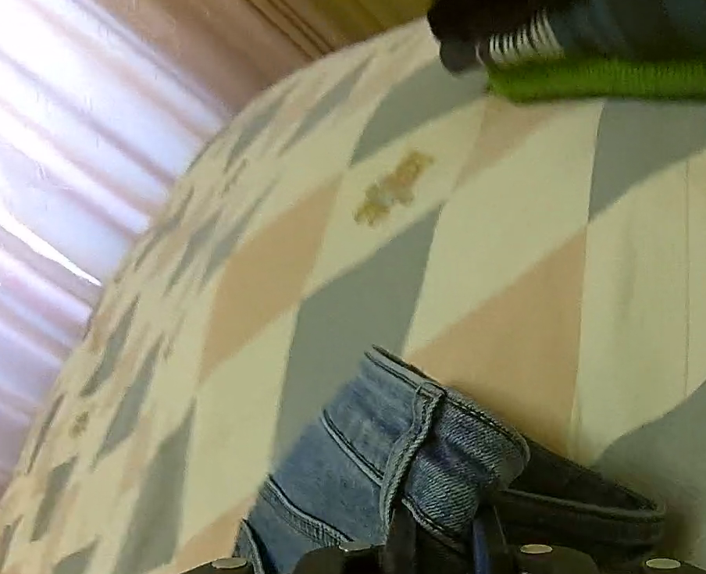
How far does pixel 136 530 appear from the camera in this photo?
53.6 centimetres

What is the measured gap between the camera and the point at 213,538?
1.408 ft

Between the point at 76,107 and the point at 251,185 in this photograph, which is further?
the point at 76,107

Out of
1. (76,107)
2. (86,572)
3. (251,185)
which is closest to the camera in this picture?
(86,572)

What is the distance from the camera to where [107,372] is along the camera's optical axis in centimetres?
96.5

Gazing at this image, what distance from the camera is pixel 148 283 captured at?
3.387 ft

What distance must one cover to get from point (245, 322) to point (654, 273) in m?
0.359

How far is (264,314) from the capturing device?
511 mm

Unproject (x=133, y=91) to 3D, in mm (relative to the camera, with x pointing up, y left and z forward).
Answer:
(665, 741, 1774)

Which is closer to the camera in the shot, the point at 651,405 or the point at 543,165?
the point at 651,405

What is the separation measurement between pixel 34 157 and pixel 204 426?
158.3 centimetres

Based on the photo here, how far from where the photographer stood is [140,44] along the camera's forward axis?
68.80 inches

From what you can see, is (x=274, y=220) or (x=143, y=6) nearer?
(x=274, y=220)

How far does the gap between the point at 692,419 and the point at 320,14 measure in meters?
2.033

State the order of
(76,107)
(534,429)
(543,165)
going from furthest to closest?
(76,107) > (543,165) > (534,429)

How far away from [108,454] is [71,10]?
5.162 feet

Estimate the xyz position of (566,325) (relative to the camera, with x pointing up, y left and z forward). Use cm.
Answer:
(-1.8, -11.0, 28.8)

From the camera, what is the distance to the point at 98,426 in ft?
2.782

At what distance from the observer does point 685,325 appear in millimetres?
236

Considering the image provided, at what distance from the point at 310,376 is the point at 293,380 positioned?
0.020 metres

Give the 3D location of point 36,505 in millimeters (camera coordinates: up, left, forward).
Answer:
(-366, 604, 911)

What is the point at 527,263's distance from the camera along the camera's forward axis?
33.6cm

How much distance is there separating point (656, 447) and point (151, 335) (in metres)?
0.767
